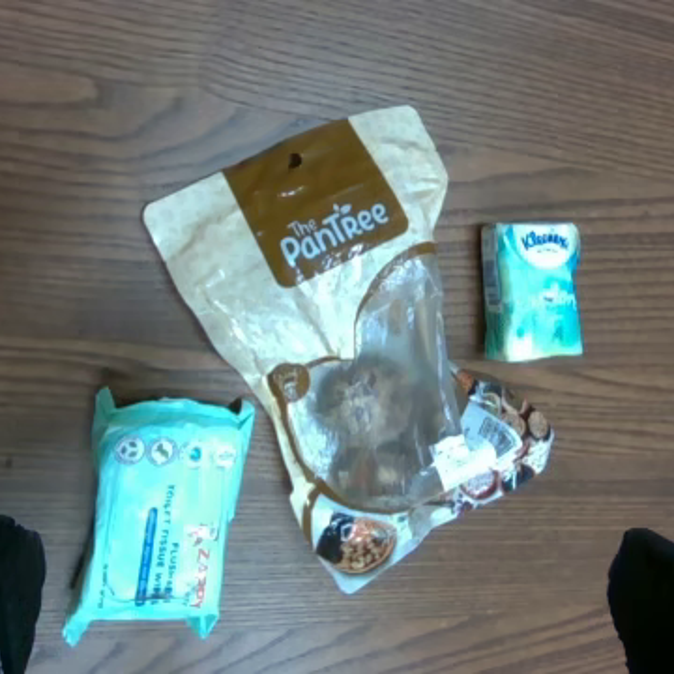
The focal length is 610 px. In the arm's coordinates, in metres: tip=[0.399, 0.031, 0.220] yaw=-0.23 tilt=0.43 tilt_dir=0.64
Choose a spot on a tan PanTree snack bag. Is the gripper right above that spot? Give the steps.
Tan PanTree snack bag: pixel (294, 240)
Where the gripper would land: (192, 347)
Offset right in the image ≈ 0.045 m
Offset up in the image ≈ 0.055 m
Image right, in the arm's axes = (cos(yaw), sin(yaw)) = (cos(-0.23), sin(-0.23)) = (0.974, -0.228)
Image up, in the arm's axes = (-sin(yaw), cos(yaw)) = (0.228, 0.974)
Move = offset right × image right + offset up × image up = 0.045 × (0.974, -0.228) + 0.055 × (0.228, 0.974) = (0.056, 0.043) m
Goal = tip + move = (0.399, 0.031) + (0.056, 0.043) = (0.455, 0.074) m
Length of the move = √(0.056² + 0.043²) = 0.071 m
Lined up (within 0.02 m)? 0.071 ≥ 0.02, so no
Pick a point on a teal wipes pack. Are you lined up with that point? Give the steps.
Teal wipes pack: pixel (171, 442)
Where the gripper would land: (192, 347)
Offset right in the image ≈ -0.013 m
Offset up in the image ≈ -0.043 m
Image right, in the arm's axes = (cos(yaw), sin(yaw)) = (cos(-0.23), sin(-0.23)) = (0.974, -0.228)
Image up, in the arm's axes = (-sin(yaw), cos(yaw)) = (0.228, 0.974)
Move = offset right × image right + offset up × image up = -0.013 × (0.974, -0.228) + (-0.043) × (0.228, 0.974) = (-0.022, -0.039) m
Goal = tip + move = (0.399, 0.031) + (-0.022, -0.039) = (0.377, -0.008) m
Length of the move = √((-0.022)² + (-0.039)²) = 0.045 m
Lined up (within 0.02 m)? 0.045 ≥ 0.02, so no
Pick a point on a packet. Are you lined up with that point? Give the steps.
Packet: pixel (528, 249)
Where the gripper would land: (192, 347)
Offset right in the image ≈ 0.173 m
Offset up in the image ≈ 0.053 m
Image right, in the arm's axes = (cos(yaw), sin(yaw)) = (cos(-0.23), sin(-0.23)) = (0.974, -0.228)
Image up, in the arm's axes = (-sin(yaw), cos(yaw)) = (0.228, 0.974)
Move = offset right × image right + offset up × image up = 0.173 × (0.974, -0.228) + 0.053 × (0.228, 0.974) = (0.181, 0.012) m
Goal = tip + move = (0.399, 0.031) + (0.181, 0.012) = (0.580, 0.043) m
Length of the move = √(0.181² + 0.012²) = 0.181 m
Lined up (within 0.02 m)? 0.181 ≥ 0.02, so no
